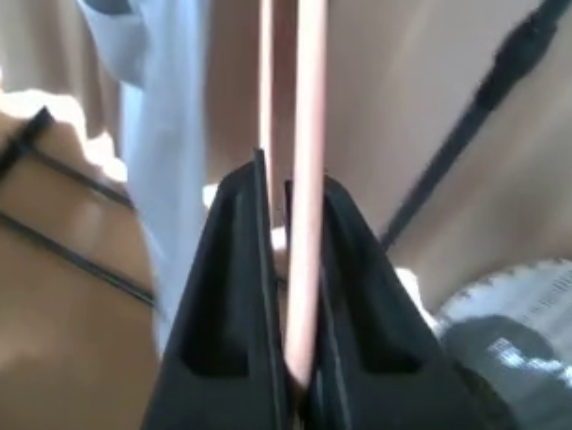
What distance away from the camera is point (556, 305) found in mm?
871

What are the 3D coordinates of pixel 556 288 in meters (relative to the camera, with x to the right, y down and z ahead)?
(0.366, 0.100, 0.867)

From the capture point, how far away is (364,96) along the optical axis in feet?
2.972

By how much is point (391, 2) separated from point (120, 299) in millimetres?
664

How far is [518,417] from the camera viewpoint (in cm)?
93.2

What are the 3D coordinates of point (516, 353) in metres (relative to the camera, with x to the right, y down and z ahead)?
(0.339, 0.205, 0.934)

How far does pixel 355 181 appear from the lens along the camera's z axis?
1.095 metres

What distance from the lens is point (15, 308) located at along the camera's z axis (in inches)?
40.42

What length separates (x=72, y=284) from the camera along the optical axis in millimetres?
1064

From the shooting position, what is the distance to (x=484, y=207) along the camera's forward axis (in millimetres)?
927

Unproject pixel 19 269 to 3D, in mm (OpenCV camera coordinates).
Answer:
(-474, 97, 1057)

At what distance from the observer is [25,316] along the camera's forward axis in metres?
1.024

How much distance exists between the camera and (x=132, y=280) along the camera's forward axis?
3.587ft
